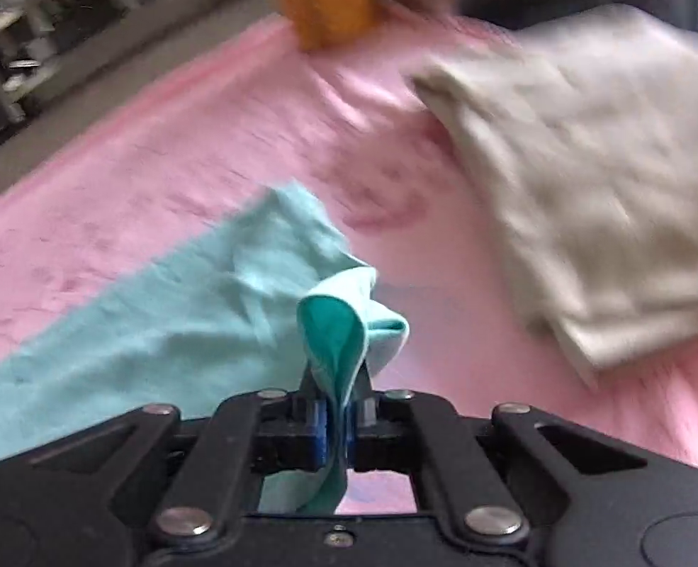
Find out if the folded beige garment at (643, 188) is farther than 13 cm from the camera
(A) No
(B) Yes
B
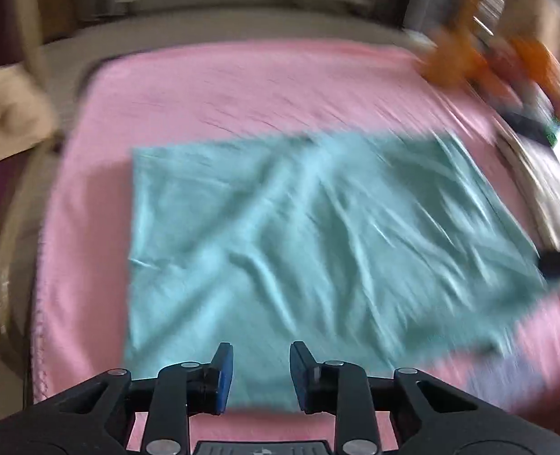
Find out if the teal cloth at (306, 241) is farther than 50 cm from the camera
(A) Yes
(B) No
B
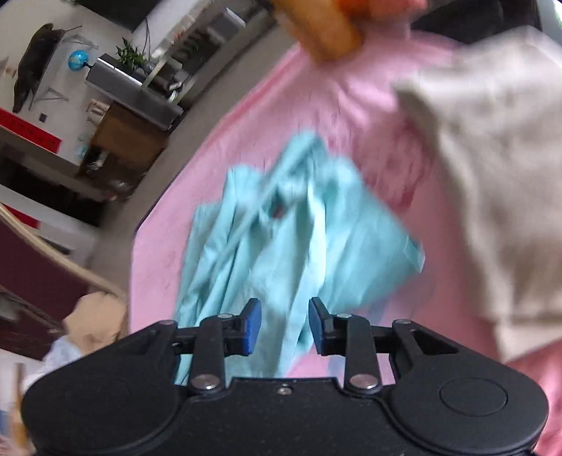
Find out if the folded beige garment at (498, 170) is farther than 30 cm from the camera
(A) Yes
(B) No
B
